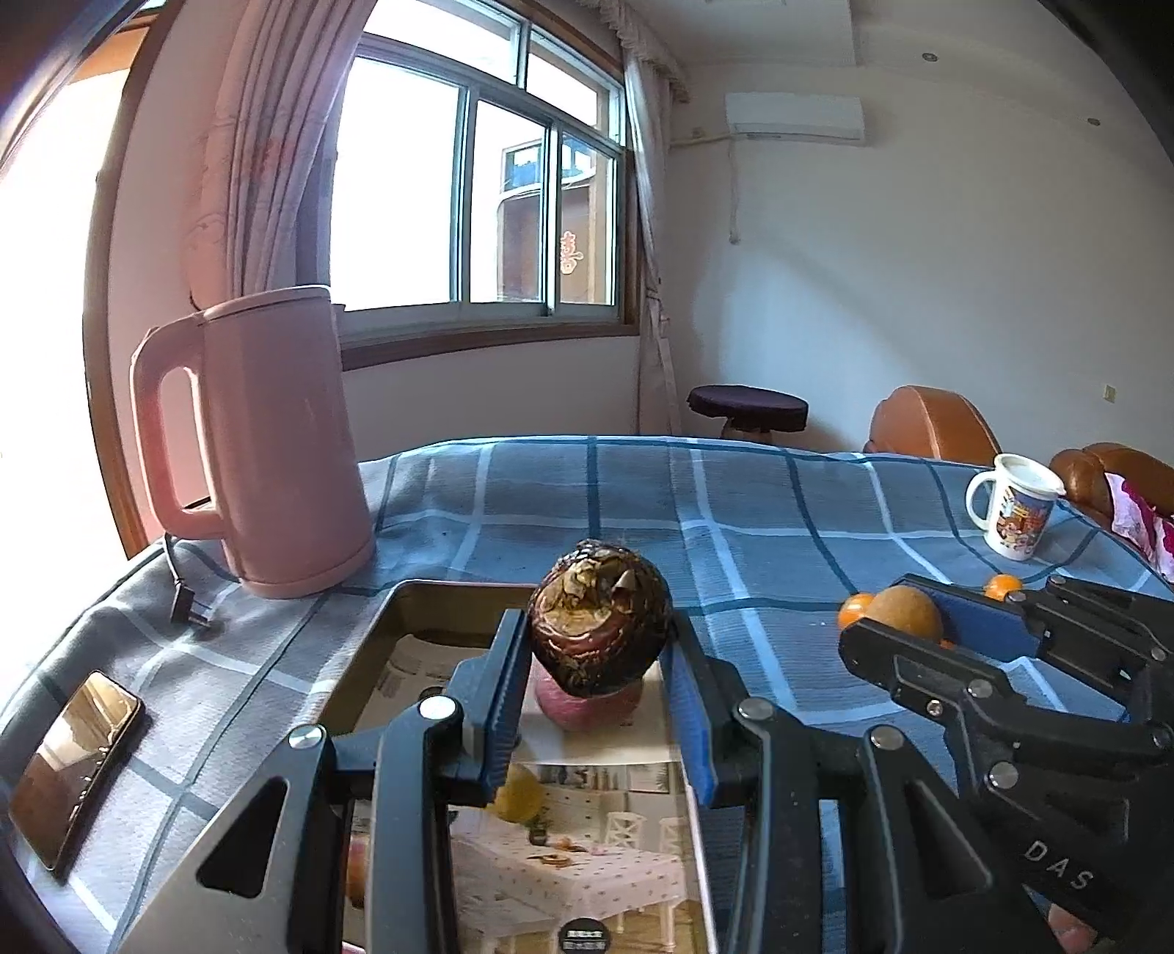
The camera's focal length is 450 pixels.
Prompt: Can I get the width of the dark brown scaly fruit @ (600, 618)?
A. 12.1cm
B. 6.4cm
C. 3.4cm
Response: C

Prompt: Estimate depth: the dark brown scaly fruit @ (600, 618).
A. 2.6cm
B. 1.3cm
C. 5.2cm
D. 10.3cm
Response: D

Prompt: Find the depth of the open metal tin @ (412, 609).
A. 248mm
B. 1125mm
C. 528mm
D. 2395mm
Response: A

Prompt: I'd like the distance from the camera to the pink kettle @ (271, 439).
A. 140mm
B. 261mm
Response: B

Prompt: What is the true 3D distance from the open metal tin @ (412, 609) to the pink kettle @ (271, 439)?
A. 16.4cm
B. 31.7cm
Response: A

